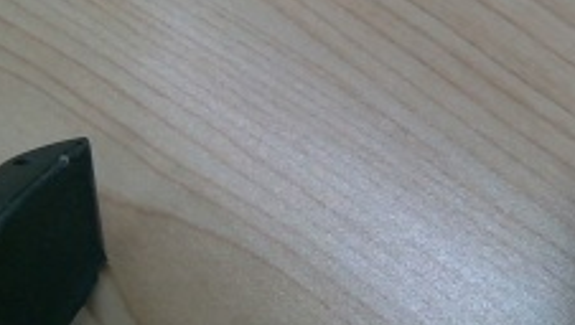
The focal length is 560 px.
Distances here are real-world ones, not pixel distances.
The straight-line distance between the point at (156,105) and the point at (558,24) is nine centimetres.
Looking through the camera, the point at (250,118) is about eleven centimetres away.
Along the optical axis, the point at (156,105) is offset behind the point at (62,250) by four centimetres.
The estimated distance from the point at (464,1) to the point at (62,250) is nine centimetres.
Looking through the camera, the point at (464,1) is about twelve centimetres away.
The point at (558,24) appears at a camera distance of eleven centimetres.
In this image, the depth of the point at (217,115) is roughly eleven centimetres.
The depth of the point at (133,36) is twelve centimetres.
